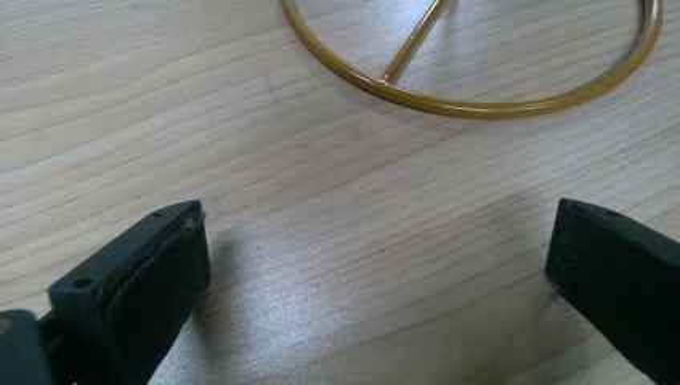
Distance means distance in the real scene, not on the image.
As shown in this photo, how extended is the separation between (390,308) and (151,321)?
0.076m

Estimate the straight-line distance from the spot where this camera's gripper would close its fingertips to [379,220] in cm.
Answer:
2.1

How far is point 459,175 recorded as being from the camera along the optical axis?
0.458 feet

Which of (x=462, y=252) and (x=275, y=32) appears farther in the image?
(x=275, y=32)

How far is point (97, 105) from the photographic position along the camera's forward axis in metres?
0.157

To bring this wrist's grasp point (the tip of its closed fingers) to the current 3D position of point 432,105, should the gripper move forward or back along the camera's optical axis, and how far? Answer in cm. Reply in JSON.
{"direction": "forward", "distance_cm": 3.6}

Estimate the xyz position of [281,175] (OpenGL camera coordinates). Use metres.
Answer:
(-0.023, 0.007, -0.141)

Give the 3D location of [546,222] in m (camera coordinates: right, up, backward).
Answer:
(0.079, -0.012, -0.131)

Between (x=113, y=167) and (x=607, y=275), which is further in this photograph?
(x=113, y=167)

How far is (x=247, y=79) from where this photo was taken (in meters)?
0.162

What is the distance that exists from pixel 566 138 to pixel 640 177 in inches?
1.21

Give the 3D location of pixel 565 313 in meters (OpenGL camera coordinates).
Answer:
(0.077, -0.041, -0.117)

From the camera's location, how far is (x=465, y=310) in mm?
118

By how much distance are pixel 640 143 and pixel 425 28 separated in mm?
106

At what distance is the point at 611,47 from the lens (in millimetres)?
167

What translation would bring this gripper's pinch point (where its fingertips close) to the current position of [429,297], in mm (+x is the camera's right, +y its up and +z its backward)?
(21, -30, -7)

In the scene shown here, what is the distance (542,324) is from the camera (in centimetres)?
11.6

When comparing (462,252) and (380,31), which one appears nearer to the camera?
(462,252)

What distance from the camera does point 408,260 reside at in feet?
0.411

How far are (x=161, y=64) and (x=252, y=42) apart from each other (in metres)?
0.045

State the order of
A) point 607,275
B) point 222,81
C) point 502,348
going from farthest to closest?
point 222,81
point 502,348
point 607,275

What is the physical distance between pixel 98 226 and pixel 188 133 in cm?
5.0

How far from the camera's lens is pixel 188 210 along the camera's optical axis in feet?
0.278

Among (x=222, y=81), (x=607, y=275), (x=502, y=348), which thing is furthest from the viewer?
(x=222, y=81)

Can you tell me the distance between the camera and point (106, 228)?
5.21 inches

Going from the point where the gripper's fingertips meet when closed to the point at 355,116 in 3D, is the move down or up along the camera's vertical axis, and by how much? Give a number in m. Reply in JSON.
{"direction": "up", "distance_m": 0.040}

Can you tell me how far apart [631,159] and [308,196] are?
0.133 meters
